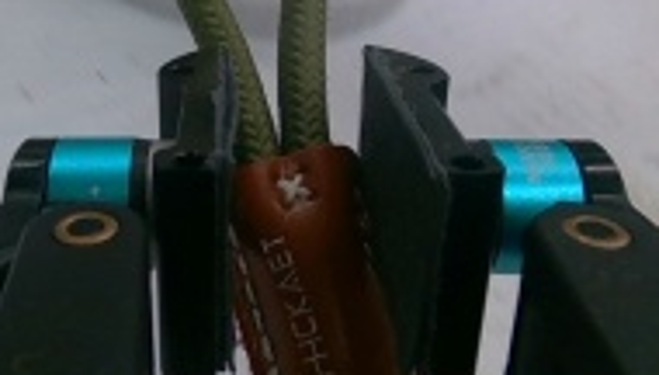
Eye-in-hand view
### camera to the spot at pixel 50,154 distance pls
8.5 cm

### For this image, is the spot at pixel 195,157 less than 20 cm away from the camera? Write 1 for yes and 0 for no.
1

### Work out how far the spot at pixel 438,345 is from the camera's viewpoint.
8.6 cm

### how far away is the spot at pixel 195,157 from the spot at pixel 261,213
1.8 cm

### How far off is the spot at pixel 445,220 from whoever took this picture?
8.0 cm

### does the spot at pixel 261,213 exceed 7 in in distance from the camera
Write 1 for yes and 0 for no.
0

